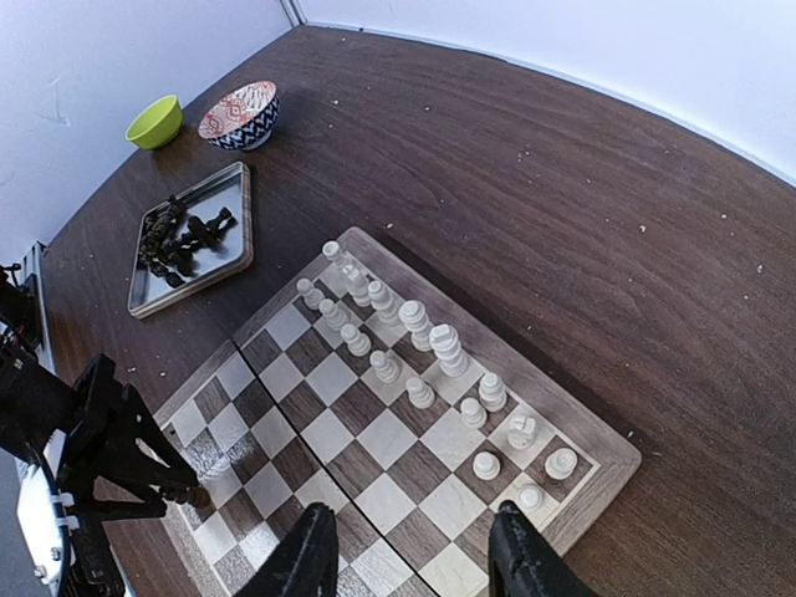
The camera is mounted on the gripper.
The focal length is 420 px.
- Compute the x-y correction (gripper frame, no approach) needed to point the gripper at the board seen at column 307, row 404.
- Left 2.8 in, then down 3.8 in.
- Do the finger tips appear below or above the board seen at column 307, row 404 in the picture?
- Below.
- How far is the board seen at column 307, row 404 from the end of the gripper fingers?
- Approx. 8.1 in.
